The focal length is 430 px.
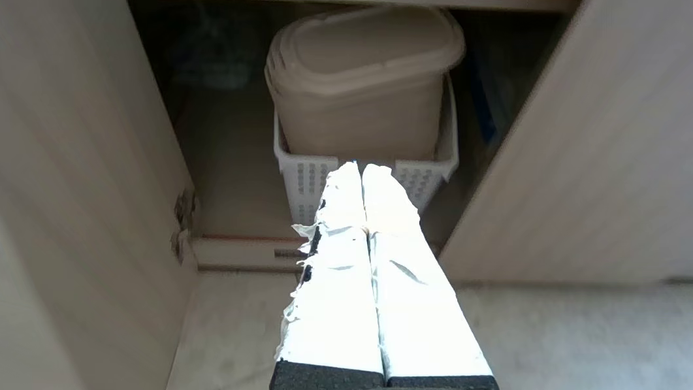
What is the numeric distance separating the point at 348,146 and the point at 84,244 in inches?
13.84

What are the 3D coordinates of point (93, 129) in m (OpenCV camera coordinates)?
(-0.239, -0.062, 0.388)

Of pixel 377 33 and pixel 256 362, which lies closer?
pixel 377 33

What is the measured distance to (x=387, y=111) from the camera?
56.6cm

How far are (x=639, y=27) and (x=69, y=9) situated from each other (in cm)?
46.1

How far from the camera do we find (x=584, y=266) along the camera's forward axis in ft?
2.352

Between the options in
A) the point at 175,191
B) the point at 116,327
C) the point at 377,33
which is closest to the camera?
the point at 116,327

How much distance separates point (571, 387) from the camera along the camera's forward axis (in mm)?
716

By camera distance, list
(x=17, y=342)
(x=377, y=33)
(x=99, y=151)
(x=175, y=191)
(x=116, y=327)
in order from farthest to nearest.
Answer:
(x=175, y=191) > (x=377, y=33) > (x=116, y=327) > (x=99, y=151) > (x=17, y=342)

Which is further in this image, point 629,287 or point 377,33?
point 629,287

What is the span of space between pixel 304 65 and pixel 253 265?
1.223 feet

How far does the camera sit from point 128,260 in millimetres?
473

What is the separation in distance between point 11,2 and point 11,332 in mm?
245

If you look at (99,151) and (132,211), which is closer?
(99,151)

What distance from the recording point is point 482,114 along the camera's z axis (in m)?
0.681

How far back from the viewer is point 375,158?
0.636m

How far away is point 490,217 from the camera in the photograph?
22.88 inches

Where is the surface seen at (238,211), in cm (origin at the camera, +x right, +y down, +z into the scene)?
(-19.6, 2.9, 75.6)

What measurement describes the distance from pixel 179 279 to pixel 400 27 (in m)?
0.476

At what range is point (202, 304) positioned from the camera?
74.0 centimetres

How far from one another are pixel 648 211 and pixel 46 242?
691 mm

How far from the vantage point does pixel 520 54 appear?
72.5cm

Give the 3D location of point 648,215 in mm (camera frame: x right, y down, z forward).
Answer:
(402, 28, 583)
